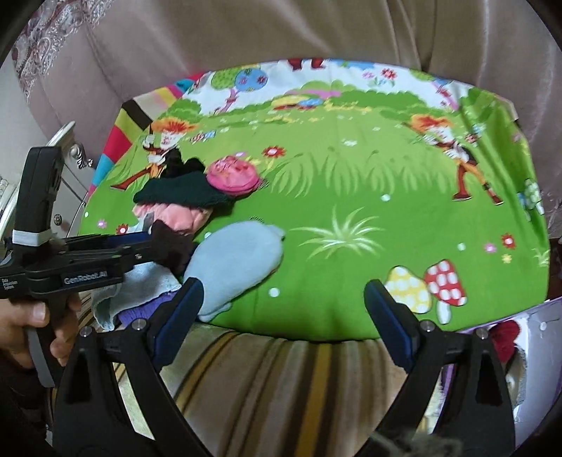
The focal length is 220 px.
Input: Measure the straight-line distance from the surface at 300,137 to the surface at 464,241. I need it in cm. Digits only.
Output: 30.1
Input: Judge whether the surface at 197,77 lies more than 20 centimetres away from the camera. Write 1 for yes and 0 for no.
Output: 1
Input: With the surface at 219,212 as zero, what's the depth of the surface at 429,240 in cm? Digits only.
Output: -7.0
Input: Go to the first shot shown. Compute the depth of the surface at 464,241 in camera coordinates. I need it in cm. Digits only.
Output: 19.6
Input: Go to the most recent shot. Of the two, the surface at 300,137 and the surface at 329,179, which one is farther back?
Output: surface at 300,137
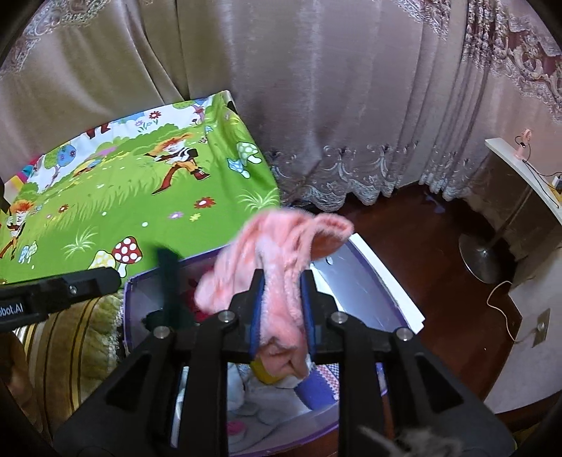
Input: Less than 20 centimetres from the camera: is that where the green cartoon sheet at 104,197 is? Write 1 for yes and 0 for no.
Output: 0
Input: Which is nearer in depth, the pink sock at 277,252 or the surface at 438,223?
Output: pink sock at 277,252
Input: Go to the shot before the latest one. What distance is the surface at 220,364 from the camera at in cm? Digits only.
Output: 13.1
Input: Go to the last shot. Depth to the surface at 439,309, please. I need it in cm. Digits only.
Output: 77.8
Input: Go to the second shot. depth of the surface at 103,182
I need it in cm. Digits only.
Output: 37.4
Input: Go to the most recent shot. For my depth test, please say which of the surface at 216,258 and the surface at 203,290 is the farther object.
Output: surface at 216,258
